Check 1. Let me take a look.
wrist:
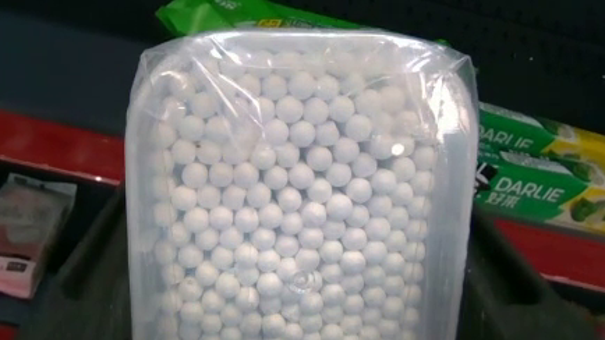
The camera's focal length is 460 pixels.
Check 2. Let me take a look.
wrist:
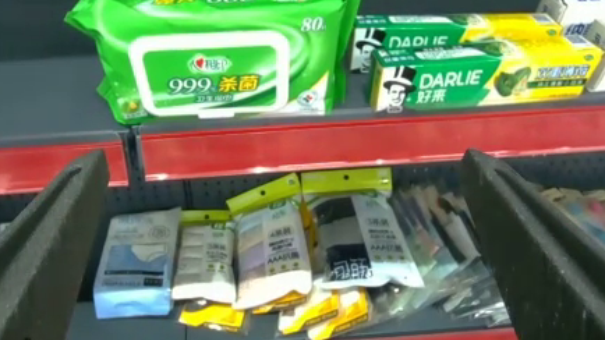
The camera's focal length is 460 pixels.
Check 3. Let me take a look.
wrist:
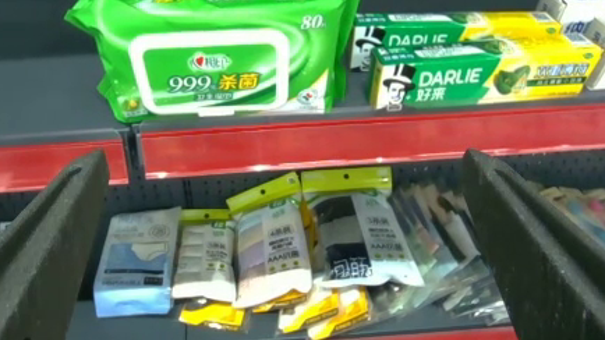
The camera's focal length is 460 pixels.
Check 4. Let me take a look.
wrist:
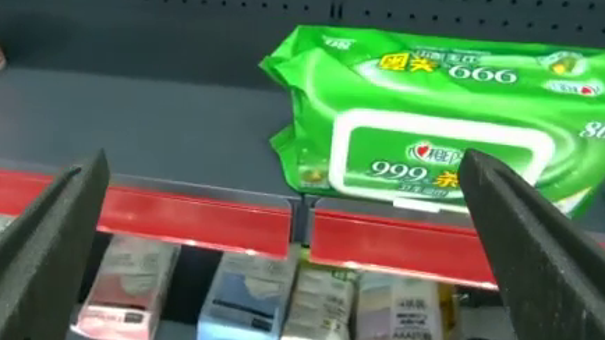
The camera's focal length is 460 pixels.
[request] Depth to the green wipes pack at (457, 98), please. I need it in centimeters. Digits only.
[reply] 25.4
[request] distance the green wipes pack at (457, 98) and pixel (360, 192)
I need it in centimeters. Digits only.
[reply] 8.4
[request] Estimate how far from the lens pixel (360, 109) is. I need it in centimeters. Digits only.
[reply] 26.0
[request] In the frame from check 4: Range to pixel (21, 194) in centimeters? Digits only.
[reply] 33.8
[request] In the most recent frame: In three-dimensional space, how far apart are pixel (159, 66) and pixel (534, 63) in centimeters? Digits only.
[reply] 33.0
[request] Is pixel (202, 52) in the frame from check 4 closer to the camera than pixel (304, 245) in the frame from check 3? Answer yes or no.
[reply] Yes
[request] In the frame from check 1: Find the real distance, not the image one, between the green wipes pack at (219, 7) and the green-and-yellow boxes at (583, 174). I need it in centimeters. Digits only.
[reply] 31.3
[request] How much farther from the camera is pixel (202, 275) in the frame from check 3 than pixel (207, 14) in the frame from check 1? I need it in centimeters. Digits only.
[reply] 41.5
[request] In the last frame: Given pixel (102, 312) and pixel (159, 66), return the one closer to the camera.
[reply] pixel (159, 66)
